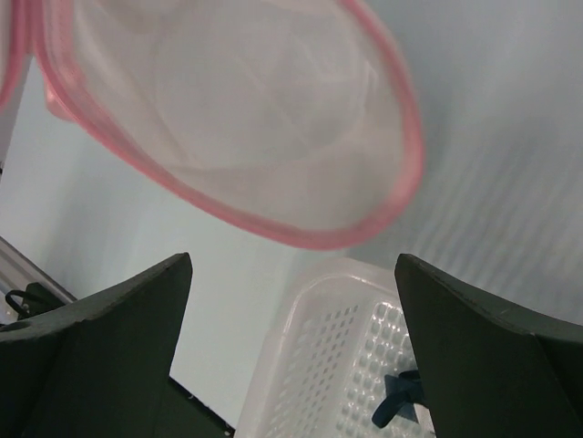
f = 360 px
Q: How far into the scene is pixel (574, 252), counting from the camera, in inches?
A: Roughly 9.6 inches.
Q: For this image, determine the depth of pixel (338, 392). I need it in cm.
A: I'd say 30.4 centimetres.
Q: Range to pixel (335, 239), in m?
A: The camera is 0.312 metres from pixel (335, 239).
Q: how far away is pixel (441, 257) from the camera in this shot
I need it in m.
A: That's 0.278 metres.
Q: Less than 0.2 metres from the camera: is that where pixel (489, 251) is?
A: Nope.
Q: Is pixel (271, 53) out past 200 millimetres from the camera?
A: Yep.
